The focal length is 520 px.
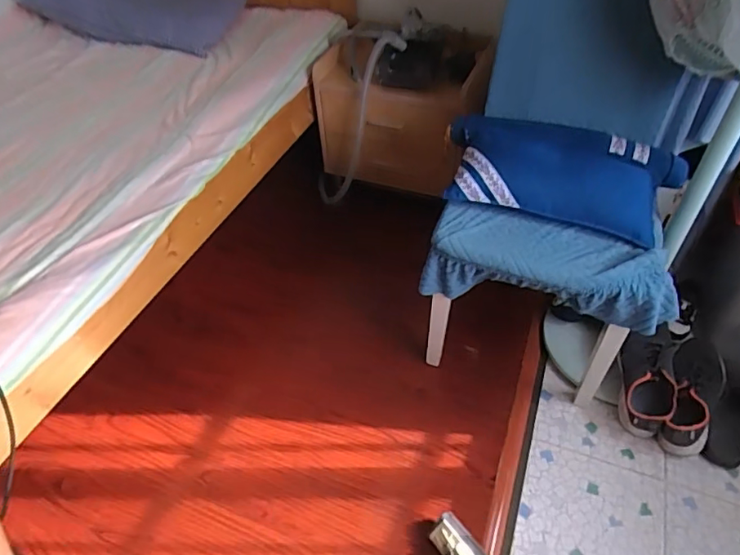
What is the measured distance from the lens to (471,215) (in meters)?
1.130

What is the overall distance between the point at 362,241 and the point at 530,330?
61.1 cm

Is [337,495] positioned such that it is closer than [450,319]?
Yes

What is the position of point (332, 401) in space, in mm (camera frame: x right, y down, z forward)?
(-101, 335, 1411)

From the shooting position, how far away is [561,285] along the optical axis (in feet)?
3.341

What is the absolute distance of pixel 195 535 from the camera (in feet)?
3.704

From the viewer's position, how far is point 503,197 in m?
1.116

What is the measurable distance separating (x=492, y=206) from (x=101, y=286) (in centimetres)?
84.6

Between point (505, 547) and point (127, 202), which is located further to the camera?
point (127, 202)

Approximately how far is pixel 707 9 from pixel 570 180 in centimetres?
37.8

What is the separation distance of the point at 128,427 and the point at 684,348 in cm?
145.6

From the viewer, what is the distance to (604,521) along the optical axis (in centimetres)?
113.2

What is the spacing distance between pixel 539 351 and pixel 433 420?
0.371 meters

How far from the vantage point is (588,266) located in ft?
3.367

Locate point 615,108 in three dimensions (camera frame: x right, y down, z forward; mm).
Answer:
(634, -436, 1345)

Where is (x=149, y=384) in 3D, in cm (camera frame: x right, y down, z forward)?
(-61.7, 29.7, 145.4)

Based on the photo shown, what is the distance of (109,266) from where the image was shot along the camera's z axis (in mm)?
1116

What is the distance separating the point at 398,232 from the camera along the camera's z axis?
1721 mm

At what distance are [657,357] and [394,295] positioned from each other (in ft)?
2.384

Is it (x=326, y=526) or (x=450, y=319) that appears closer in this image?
(x=326, y=526)

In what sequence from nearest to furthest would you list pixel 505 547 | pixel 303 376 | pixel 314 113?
pixel 505 547
pixel 303 376
pixel 314 113

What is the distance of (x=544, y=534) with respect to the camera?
1119 millimetres

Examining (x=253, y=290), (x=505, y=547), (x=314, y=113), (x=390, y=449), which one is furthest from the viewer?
(x=314, y=113)
